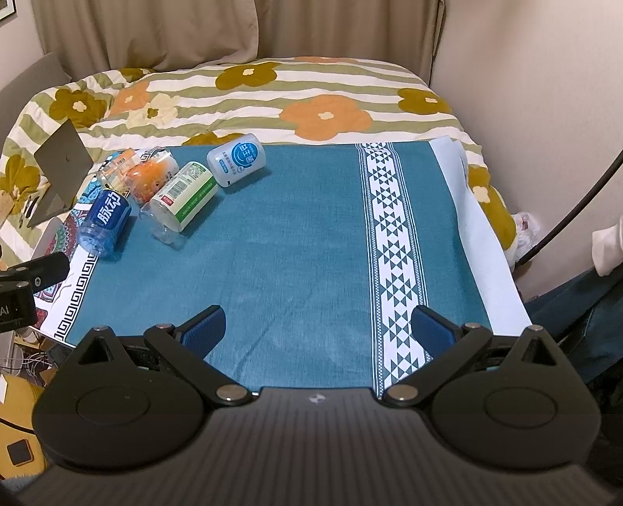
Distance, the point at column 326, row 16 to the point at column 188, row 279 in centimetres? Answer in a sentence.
The segment joining the point at column 326, row 16 and the point at column 188, row 279 has a length of 143.6cm.
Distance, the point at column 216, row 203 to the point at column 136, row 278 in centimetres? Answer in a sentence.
The segment joining the point at column 216, row 203 and the point at column 136, row 278 has a length of 16.0cm.
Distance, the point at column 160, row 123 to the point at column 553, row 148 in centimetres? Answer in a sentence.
The segment joining the point at column 160, row 123 and the point at column 553, row 148 has a length of 131.2cm.
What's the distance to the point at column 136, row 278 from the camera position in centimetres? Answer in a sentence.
The distance between the lens and the point at column 136, row 278 is 33.6cm.
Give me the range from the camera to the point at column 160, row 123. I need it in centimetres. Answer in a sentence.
The point at column 160, row 123 lies at roughly 91.4cm from the camera.
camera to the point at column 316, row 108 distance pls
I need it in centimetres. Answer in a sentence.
The depth of the point at column 316, row 108 is 90.9cm.
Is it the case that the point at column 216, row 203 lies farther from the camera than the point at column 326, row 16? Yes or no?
no
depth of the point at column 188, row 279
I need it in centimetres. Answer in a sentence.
The z-distance from the camera to the point at column 188, row 279 is 33.8cm.
